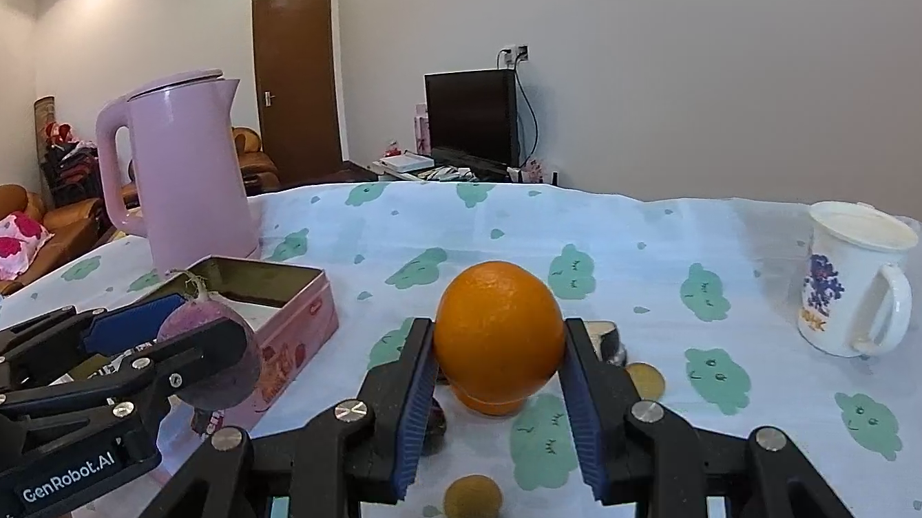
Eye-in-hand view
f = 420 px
Rotate this image 180 degrees: would the tall pink kettle seen at (197,214) then appear higher than the radish seen at (227,389)?

no

If the robot must leave behind whichever item appears nearer the top of the photo, which of the white printed mug seen at (854,301) or the radish seen at (227,389) does it take?

the radish

If the goal is to get the radish seen at (227,389) nearer the photo's vertical midline, should I tap its right or left side?

left

Which side of the radish seen at (227,389), right or left in the image, would need padding to protect it from a sideways knock against the orange seen at (498,336)?

right

If the white printed mug seen at (854,301) and the radish seen at (227,389) swapped places, would the white printed mug seen at (854,301) look smaller to the camera afterward?

no

Would the radish seen at (227,389) lead if the white printed mug seen at (854,301) and the radish seen at (227,389) got reeled in toward the camera together?

yes

